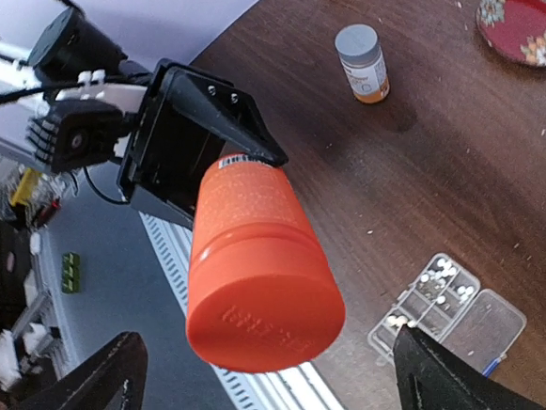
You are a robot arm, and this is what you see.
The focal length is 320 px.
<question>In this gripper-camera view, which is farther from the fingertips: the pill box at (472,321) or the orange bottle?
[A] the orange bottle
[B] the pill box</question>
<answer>[B]</answer>
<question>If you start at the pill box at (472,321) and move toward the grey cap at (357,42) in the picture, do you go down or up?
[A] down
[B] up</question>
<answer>[B]</answer>
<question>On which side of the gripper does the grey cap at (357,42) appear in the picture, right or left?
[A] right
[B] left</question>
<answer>[A]</answer>
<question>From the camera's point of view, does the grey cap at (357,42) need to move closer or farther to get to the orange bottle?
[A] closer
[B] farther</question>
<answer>[A]</answer>
